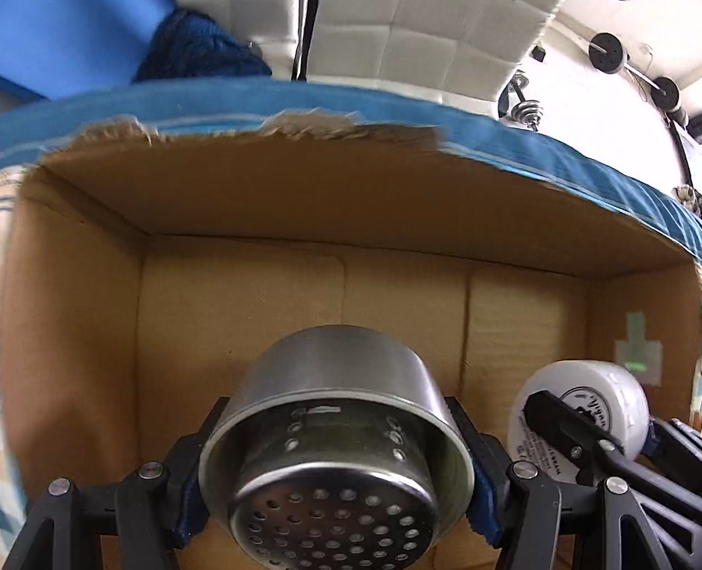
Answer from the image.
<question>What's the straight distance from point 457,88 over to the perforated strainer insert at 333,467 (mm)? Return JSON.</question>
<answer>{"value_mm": 717}</answer>
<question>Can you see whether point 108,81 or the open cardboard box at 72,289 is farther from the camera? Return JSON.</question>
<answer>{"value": "point 108,81"}</answer>
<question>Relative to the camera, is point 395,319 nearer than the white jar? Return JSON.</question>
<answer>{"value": false}</answer>
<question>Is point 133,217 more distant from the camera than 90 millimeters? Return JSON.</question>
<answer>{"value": true}</answer>
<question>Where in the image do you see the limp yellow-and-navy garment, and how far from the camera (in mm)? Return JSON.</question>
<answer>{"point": null, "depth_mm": null}</answer>
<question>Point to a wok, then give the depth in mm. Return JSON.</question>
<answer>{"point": null, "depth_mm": null}</answer>
